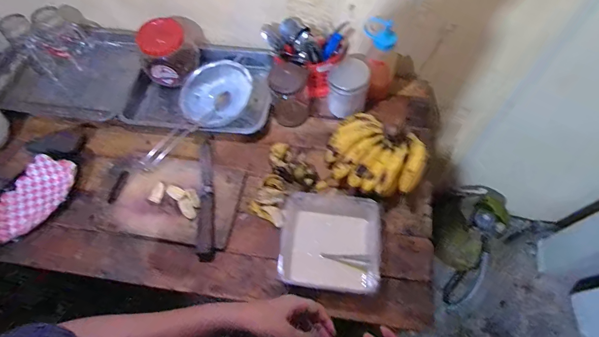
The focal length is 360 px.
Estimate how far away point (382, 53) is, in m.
0.742
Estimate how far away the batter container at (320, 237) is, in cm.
67.8
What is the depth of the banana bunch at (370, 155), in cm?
72.3
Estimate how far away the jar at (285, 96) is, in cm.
80.0
